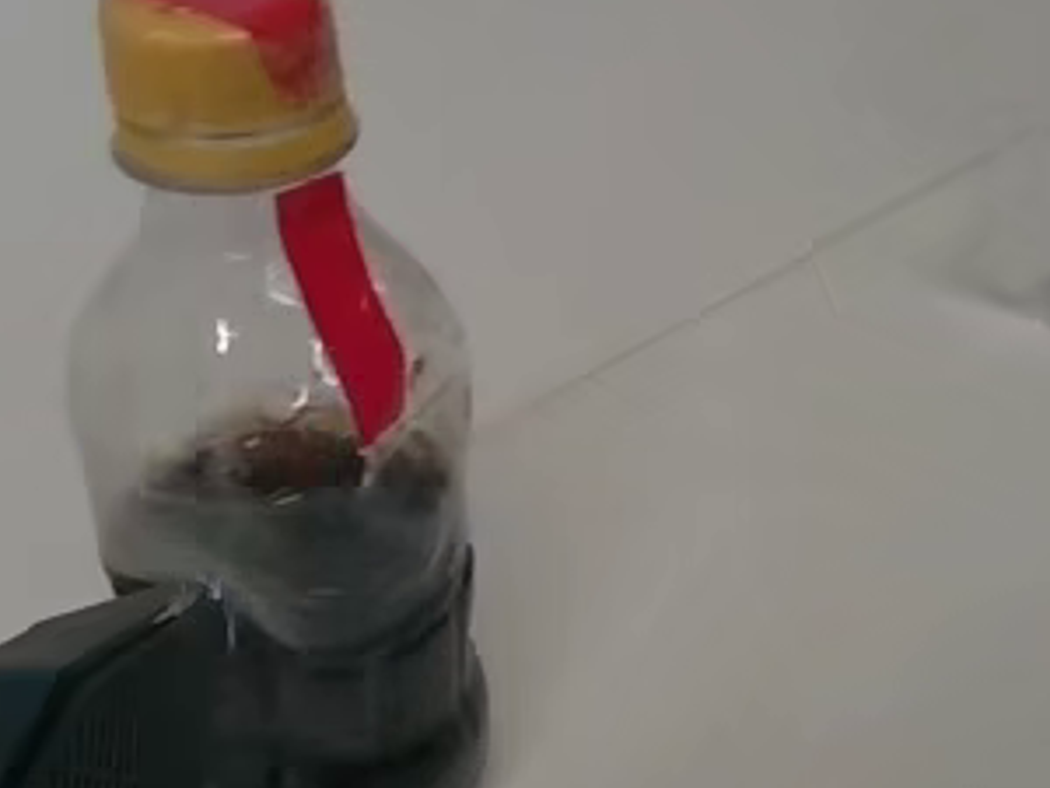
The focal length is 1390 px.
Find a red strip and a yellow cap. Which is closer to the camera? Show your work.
Red strip: at (344, 302), depth ≈ 20.4 cm
Yellow cap: at (225, 85), depth ≈ 17.2 cm
Depths: 17.2 < 20.4
Answer: yellow cap
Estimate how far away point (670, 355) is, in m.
0.413
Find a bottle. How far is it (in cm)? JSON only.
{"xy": [264, 355], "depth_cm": 20.2}
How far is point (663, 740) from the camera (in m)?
0.304
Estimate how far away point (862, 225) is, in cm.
47.1
